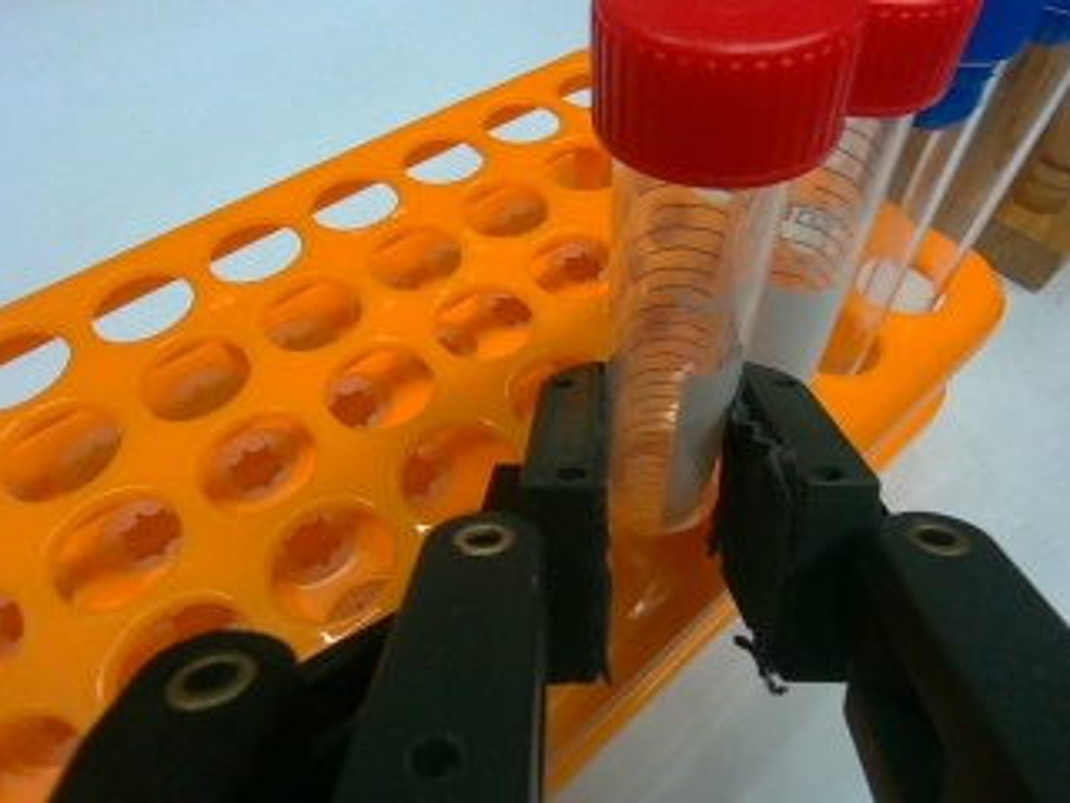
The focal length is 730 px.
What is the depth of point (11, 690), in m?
0.094
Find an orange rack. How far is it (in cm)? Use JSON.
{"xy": [205, 426], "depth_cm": 11.9}
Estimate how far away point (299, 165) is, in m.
0.233
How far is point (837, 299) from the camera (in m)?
0.083
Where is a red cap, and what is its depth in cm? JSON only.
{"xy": [723, 75], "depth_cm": 4.0}
